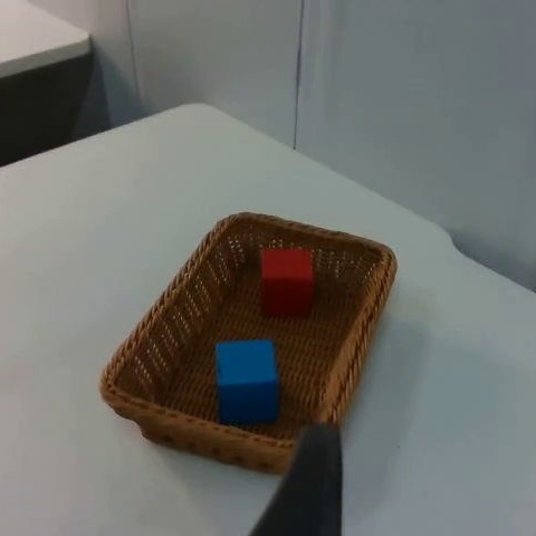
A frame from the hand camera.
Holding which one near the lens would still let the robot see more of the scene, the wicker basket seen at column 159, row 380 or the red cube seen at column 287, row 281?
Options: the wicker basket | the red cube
the red cube
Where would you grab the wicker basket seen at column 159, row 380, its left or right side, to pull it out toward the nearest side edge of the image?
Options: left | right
left
